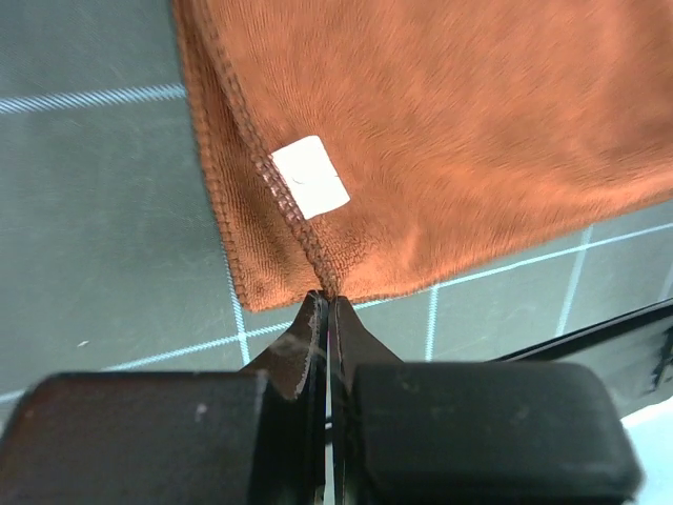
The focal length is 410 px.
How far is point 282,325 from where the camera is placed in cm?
19.9

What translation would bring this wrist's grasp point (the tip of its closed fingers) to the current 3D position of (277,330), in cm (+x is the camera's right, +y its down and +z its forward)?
(-2.6, 1.8, 5.0)

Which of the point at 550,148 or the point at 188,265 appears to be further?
the point at 550,148

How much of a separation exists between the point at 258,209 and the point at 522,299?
0.18 metres

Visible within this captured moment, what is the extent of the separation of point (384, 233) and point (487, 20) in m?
0.10

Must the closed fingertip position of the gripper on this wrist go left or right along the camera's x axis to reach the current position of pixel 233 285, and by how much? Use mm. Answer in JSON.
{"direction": "left", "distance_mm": 41}

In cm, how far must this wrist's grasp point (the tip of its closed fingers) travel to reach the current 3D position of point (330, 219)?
3.2

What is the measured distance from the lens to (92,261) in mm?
155

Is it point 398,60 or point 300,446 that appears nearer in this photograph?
point 300,446

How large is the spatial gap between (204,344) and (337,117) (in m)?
0.12

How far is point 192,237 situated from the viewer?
16.5 centimetres

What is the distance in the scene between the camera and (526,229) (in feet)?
0.64

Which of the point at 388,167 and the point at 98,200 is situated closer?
the point at 98,200

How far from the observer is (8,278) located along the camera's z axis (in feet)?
0.48

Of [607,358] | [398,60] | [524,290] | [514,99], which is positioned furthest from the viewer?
[607,358]

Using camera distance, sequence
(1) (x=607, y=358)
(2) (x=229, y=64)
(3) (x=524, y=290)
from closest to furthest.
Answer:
1. (2) (x=229, y=64)
2. (3) (x=524, y=290)
3. (1) (x=607, y=358)

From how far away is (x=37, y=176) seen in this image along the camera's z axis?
0.14m

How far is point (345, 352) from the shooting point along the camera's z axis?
0.09 m

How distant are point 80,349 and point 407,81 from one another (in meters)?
0.17

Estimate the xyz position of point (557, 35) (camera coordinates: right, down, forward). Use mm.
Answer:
(97, -97, 180)

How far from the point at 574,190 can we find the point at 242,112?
6.30 inches

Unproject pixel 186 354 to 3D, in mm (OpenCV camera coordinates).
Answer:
(-69, 45, 187)

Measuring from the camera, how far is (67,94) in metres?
0.13

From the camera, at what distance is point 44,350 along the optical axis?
6.41 inches

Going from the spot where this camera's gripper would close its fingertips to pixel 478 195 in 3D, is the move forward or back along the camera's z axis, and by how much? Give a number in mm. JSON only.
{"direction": "forward", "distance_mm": 37}

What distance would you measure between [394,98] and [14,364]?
184 mm

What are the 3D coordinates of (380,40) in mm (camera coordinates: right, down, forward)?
(16, -81, 156)
